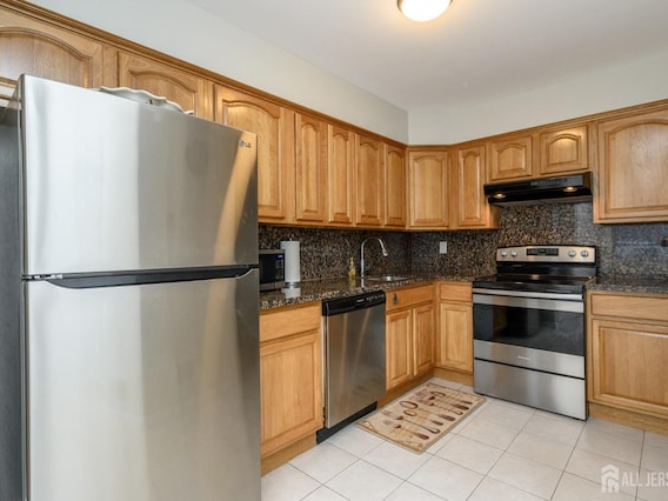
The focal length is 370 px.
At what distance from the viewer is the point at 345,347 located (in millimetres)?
2310

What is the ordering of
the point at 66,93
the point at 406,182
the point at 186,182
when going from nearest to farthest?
the point at 66,93 < the point at 186,182 < the point at 406,182

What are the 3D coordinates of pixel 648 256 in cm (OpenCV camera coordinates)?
(235, 5, 265)

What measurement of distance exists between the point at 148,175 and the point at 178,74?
940mm

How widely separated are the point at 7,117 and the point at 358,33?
179 cm

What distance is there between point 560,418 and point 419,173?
2.23m

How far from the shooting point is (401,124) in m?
3.44

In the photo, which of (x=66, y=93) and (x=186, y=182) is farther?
(x=186, y=182)

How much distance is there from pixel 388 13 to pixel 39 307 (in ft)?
6.81

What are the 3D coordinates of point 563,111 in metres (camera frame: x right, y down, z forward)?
(1.82, -1.10, 2.83)

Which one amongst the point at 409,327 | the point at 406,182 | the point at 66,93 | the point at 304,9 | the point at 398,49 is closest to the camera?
the point at 66,93

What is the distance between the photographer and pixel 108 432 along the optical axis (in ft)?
3.70

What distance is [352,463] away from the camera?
6.71ft

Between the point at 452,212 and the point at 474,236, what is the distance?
1.27 ft

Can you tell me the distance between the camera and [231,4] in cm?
196

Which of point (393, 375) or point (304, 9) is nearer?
point (304, 9)

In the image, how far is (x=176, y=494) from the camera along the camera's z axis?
128 centimetres

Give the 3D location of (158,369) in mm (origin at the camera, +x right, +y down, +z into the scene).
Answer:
(-569, 388, 1223)

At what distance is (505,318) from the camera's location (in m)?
2.72

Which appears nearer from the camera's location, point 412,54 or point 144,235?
point 144,235

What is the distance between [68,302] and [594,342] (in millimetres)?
2880

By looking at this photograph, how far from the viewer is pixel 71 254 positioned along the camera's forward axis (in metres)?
1.07

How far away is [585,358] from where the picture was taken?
242cm
